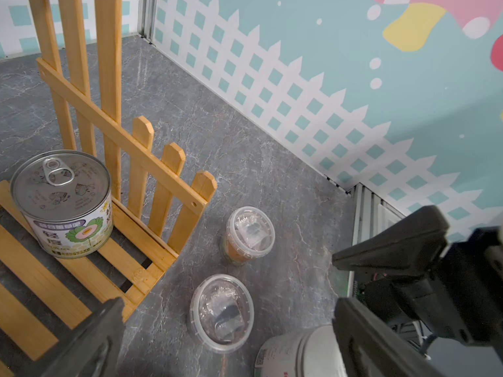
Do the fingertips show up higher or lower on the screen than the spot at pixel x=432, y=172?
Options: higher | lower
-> lower
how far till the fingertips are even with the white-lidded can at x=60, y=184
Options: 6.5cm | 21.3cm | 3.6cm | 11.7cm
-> 11.7cm
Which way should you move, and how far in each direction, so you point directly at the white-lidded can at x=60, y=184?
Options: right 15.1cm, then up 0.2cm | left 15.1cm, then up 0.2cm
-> left 15.1cm, then up 0.2cm
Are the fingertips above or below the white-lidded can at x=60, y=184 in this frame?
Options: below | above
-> below
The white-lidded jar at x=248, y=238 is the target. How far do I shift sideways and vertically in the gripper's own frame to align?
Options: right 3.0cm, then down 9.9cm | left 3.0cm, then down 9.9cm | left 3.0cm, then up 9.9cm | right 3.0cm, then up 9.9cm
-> right 3.0cm, then down 9.9cm
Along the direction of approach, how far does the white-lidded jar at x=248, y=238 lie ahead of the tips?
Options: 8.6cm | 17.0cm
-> 17.0cm
